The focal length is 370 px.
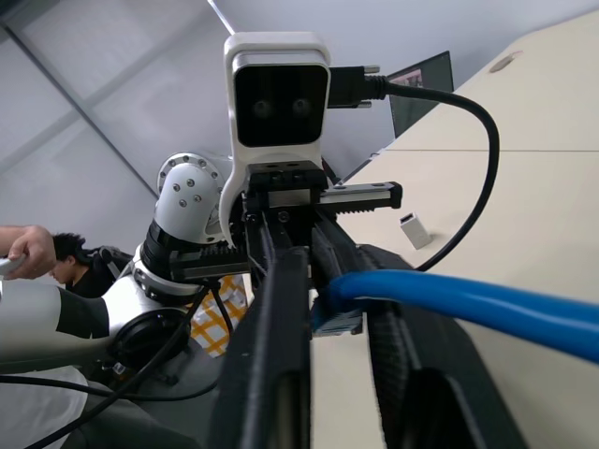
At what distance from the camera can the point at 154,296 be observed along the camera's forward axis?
306 millimetres

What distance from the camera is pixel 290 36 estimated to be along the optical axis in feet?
0.464

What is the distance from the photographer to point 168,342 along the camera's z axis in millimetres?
294

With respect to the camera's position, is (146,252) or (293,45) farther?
(146,252)

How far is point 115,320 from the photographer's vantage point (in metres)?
0.304

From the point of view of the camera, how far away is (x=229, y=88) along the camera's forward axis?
140 millimetres

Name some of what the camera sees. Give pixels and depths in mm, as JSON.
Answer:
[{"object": "small white-grey block", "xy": [415, 232], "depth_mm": 389}]

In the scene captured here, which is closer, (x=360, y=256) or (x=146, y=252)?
(x=360, y=256)

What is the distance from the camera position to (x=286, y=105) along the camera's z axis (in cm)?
14.8

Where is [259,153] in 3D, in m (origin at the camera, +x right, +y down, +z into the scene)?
(-0.015, -0.031, 0.161)

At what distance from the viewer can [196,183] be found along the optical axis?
0.259 meters

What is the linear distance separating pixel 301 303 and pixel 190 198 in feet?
0.701

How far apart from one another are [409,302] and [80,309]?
0.311 metres

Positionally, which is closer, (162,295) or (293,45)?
(293,45)

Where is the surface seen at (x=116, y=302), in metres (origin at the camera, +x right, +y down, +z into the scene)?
(-0.151, 0.065, 0.312)

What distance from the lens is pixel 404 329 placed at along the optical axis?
0.204 feet
